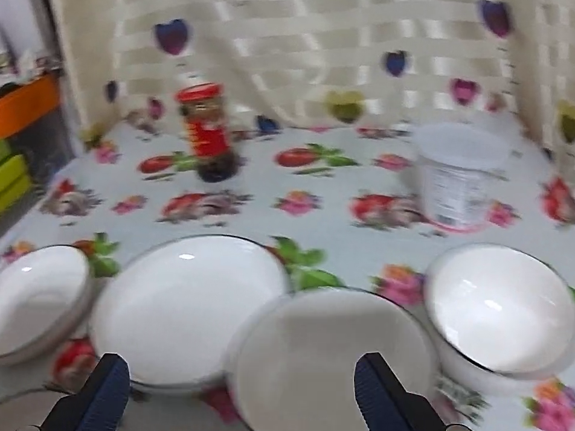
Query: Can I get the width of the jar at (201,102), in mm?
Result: For the jar at (201,102), the width is 55 millimeters.
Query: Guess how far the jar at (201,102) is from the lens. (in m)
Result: The jar at (201,102) sits 0.453 meters from the camera.
